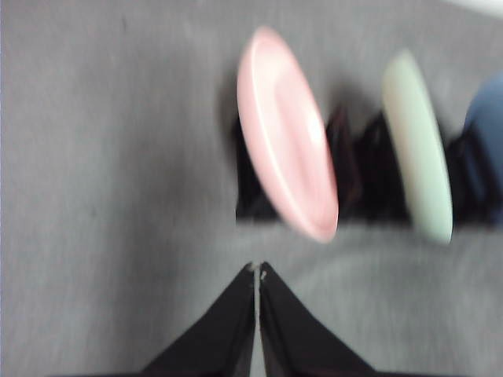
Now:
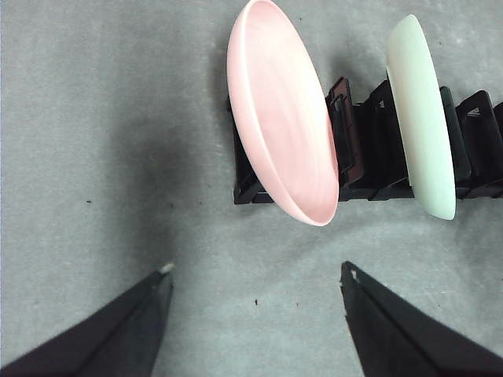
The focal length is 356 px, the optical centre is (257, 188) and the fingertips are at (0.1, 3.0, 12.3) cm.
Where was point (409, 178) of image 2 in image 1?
[407, 204]
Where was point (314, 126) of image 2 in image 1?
[315, 152]
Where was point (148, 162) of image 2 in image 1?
[154, 180]
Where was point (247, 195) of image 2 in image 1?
[248, 214]
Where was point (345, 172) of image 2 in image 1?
[345, 195]
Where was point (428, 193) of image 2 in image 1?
[426, 219]
